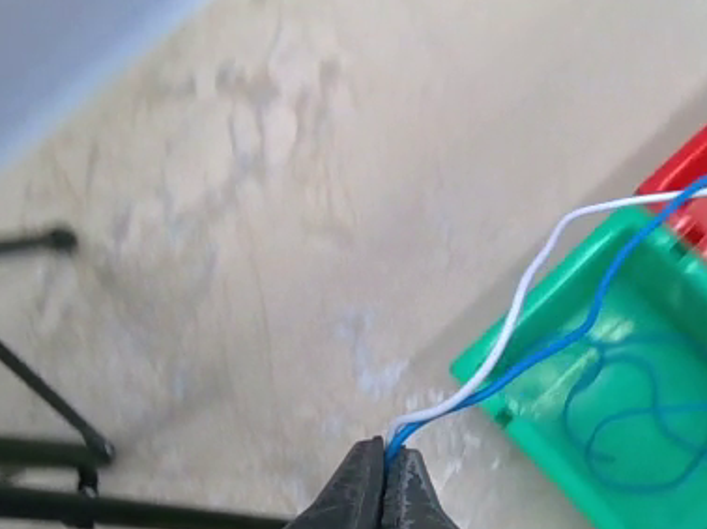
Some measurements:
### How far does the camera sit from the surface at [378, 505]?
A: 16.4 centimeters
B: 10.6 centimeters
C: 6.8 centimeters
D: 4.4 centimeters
B

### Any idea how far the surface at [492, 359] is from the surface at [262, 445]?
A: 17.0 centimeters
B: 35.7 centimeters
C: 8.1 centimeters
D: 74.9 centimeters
A

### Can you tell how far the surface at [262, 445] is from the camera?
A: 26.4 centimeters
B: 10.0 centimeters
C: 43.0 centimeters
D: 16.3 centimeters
C

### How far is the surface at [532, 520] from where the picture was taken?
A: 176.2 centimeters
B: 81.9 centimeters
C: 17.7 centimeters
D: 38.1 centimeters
D

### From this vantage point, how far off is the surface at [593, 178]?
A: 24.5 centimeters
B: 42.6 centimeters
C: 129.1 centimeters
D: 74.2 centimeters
B

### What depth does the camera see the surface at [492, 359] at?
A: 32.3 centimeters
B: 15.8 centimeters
A

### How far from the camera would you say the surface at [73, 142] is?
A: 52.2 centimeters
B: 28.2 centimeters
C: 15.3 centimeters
A

